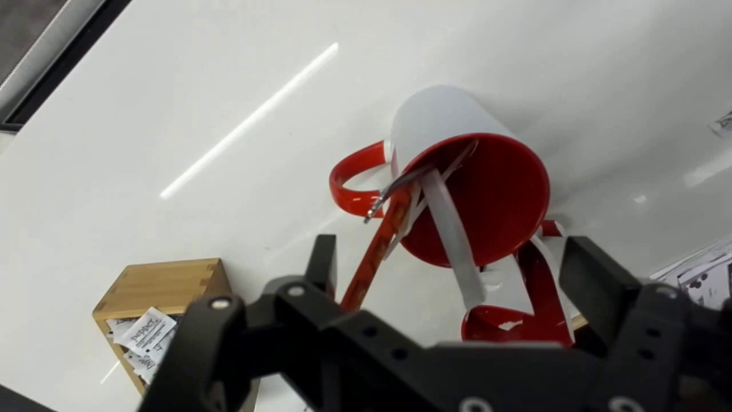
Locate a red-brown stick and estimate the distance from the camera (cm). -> (377,251), 18.3 cm
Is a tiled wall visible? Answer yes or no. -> no
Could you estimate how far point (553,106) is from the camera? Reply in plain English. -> That's 32.1 cm.
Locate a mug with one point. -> (497,195)
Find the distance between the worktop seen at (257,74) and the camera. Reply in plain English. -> Estimated at 30.3 cm.
